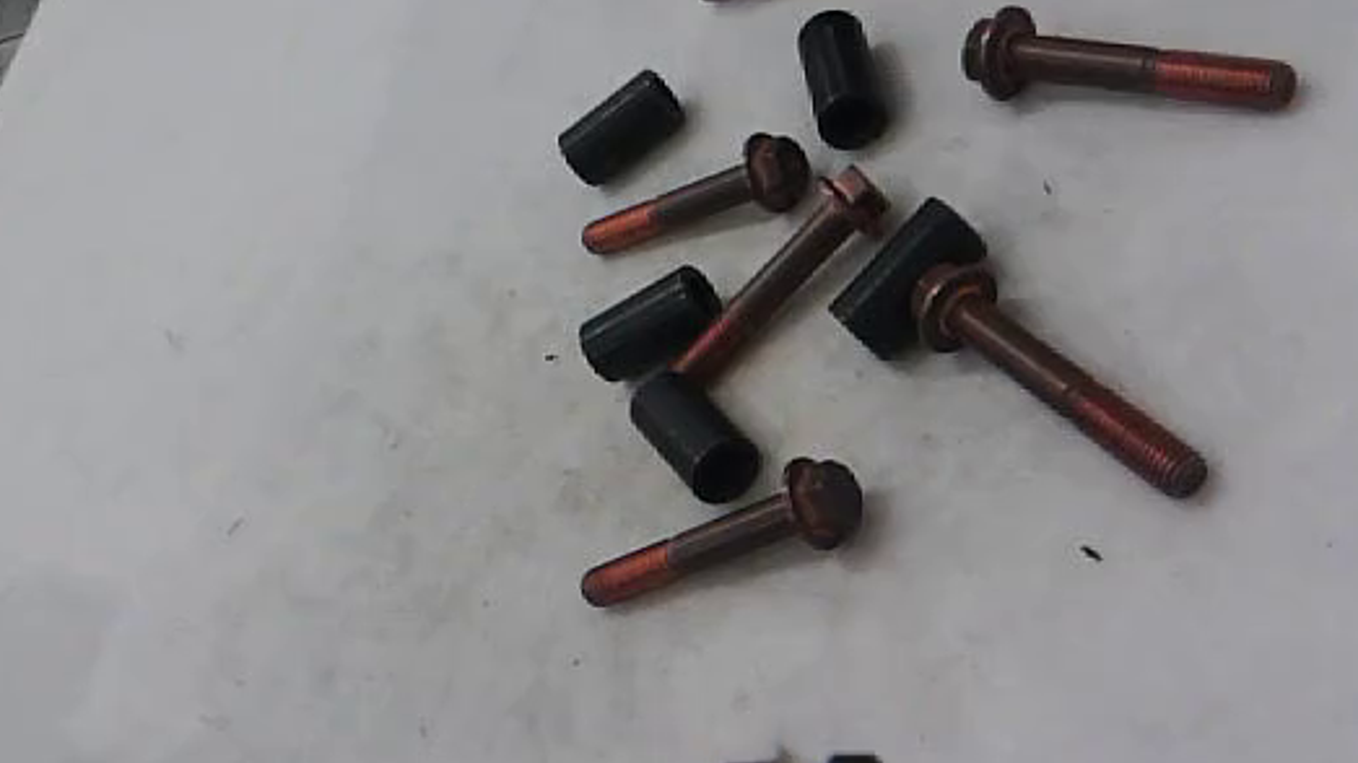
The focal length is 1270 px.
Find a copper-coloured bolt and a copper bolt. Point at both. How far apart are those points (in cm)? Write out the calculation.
Copper-coloured bolt: pixel (775, 175), depth ≈ 31.9 cm
Copper bolt: pixel (850, 208), depth ≈ 29.8 cm
Difference in the image plane ≈ 2.2 cm
Depth difference = 31.9 − 29.8 = 2.1 cm
Total distance = √(difference in the image plane² + depth difference²) = √(2.2² + 2.1²) = 3.0 cm
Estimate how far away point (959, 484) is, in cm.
26.2
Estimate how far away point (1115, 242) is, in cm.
26.7
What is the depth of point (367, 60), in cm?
49.3
